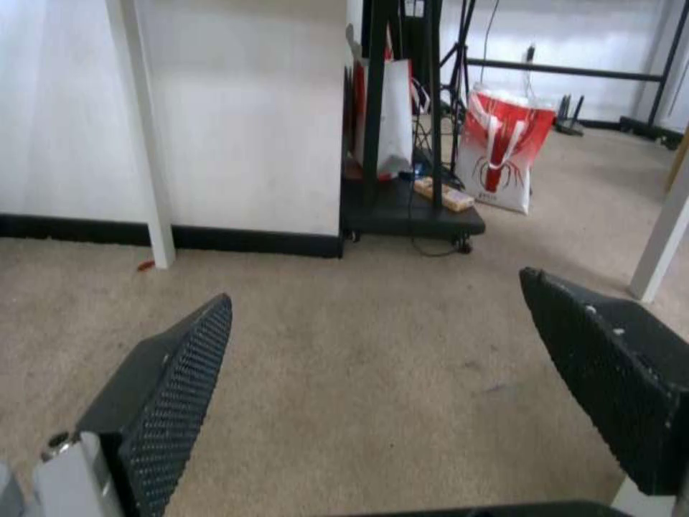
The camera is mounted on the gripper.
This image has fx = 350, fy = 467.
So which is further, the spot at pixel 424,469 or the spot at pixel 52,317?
The spot at pixel 52,317
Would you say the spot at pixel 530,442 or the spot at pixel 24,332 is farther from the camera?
The spot at pixel 24,332
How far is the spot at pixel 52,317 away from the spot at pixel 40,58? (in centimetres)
42.6 cm
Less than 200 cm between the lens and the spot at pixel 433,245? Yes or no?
Yes
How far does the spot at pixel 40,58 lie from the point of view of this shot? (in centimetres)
74.1 cm
